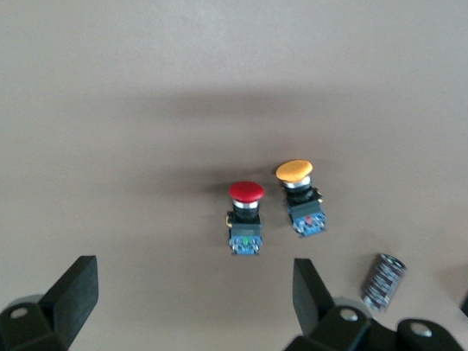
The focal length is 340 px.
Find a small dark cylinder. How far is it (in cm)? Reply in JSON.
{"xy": [382, 279], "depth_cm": 38.7}
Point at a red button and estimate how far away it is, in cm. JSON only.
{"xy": [246, 218], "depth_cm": 36.8}
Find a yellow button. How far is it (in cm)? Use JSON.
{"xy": [300, 195], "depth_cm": 35.8}
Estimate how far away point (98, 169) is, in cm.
38.1
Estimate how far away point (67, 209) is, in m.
0.39
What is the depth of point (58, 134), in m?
0.37
